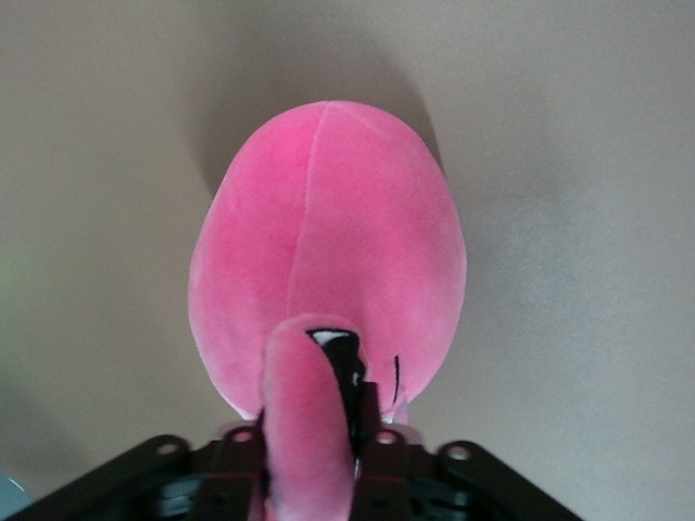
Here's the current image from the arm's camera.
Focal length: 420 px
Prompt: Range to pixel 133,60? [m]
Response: Looks like 0.245 m.

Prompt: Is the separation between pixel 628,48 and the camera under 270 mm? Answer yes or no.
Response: yes

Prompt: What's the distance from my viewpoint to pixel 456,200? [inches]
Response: It's about 9.7 in away.

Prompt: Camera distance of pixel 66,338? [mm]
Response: It's 414 mm away.

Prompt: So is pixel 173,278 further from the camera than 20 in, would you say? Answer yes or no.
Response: no

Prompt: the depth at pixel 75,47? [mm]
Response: It's 248 mm away.

